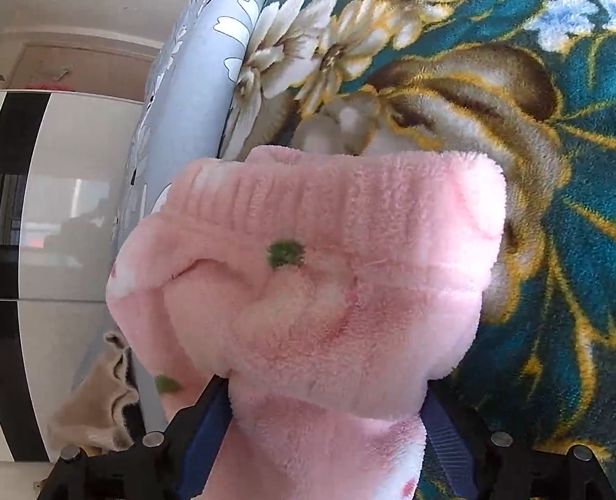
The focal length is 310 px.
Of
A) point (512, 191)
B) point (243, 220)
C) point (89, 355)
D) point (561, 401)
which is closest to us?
point (561, 401)

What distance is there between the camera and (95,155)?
3.925 ft

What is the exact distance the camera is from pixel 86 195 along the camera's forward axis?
1201 millimetres

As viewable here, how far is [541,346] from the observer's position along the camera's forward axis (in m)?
0.070

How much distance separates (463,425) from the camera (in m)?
0.066

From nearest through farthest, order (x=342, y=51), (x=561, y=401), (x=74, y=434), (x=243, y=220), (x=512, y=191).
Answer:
(x=561, y=401)
(x=512, y=191)
(x=243, y=220)
(x=342, y=51)
(x=74, y=434)

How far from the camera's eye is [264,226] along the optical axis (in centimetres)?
10.8

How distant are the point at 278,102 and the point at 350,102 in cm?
8.3

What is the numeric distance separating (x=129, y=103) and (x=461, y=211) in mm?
1687

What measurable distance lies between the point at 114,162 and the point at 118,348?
1232mm

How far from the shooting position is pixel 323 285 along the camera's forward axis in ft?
0.316

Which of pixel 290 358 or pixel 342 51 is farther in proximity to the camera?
pixel 342 51

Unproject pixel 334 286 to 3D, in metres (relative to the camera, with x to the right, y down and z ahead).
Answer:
(0.008, 0.011, 0.095)

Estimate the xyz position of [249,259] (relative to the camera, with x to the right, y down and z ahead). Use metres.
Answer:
(-0.021, 0.003, 0.111)

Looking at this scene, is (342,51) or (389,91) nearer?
(389,91)

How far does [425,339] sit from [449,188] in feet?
0.144

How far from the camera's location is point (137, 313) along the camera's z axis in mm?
131

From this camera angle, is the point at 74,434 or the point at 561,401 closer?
the point at 561,401

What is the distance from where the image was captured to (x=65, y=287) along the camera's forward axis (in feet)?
3.876

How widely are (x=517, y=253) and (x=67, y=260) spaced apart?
1665 mm

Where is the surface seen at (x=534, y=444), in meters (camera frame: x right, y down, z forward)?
(0.073, 0.059, 0.063)

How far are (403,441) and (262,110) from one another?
24.5 cm

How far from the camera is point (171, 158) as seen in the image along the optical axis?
268 mm
